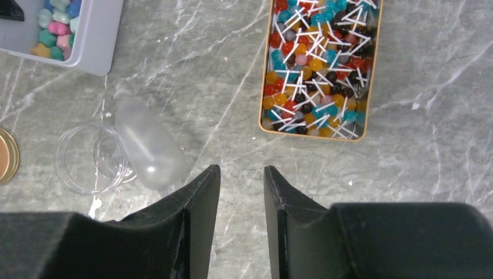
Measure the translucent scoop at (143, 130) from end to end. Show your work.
True span ≈ 13.1 cm
Edges: (126, 98), (171, 185)
Span in the image = √((171 - 126)² + (185 - 98)²) = 98 px
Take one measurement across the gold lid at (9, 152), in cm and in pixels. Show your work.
True span ≈ 6.4 cm
Edges: (9, 134), (9, 179)
Span in the image = 179 - 134 = 45 px
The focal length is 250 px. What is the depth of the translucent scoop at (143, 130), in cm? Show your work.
Distance = focal length · true span / span in the image = 250 · 13.1 / 98 = 33.4 cm
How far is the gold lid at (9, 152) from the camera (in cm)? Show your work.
Distance = focal length · true span / span in the image = 250 · 6.4 / 45 = 35.6 cm
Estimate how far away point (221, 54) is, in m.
0.325
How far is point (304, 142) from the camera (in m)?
0.320
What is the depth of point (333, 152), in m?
0.317
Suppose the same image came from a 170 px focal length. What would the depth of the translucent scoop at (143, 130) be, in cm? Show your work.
Distance = focal length · true span / span in the image = 170 · 13.1 / 98 = 22.7 cm
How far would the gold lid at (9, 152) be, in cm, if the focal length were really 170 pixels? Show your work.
Distance = focal length · true span / span in the image = 170 · 6.4 / 45 = 24.2 cm
